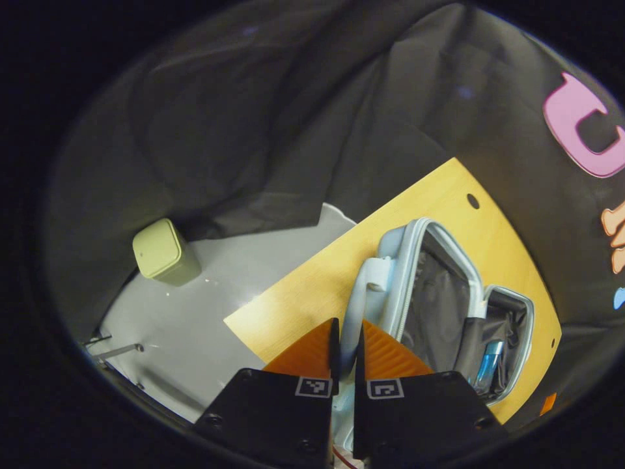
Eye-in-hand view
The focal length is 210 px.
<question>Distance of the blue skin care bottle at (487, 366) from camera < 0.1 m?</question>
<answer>no</answer>
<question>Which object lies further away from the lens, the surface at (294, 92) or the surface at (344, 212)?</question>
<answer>the surface at (344, 212)</answer>
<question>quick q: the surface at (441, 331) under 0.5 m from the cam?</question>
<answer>yes</answer>
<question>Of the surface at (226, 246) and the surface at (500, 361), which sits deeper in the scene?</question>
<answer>the surface at (226, 246)</answer>
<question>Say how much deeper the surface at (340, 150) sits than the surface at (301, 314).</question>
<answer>roughly 0.497 m</answer>
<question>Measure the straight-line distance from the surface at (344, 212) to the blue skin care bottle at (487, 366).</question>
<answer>roughly 1.055 m</answer>
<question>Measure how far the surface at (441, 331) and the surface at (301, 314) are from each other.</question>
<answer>roughly 0.201 m</answer>
